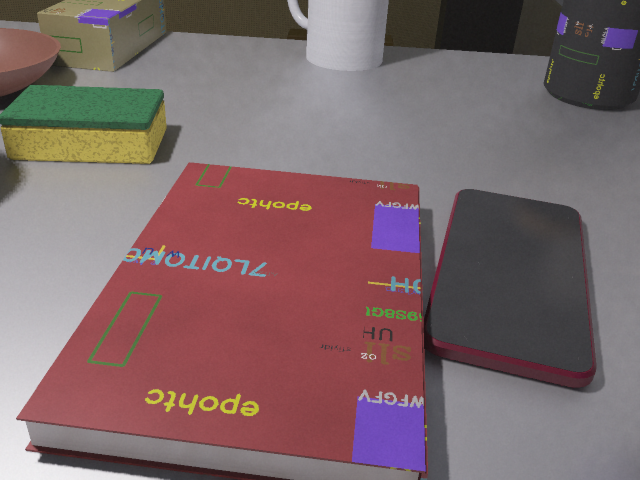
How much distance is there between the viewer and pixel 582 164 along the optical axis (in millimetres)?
449

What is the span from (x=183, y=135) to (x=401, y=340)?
0.26 metres

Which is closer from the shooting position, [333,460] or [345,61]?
[333,460]

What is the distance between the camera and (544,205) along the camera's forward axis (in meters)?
0.38

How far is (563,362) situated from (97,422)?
18.2cm

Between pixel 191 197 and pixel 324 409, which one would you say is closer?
pixel 324 409

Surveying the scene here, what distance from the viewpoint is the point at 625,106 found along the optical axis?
552mm

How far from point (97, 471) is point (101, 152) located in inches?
9.52

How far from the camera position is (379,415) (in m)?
0.22

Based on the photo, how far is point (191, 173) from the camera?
14.62 inches

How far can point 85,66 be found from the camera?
564mm

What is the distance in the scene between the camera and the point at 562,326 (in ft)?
0.93

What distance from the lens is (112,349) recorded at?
0.24 metres

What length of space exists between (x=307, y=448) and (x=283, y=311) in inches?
2.81

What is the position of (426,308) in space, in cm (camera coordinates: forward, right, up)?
(30.3, 5.0, -3.2)

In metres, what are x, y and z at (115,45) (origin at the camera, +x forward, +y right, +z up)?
(0.560, -0.179, 0.170)

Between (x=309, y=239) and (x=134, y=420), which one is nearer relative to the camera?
(x=134, y=420)
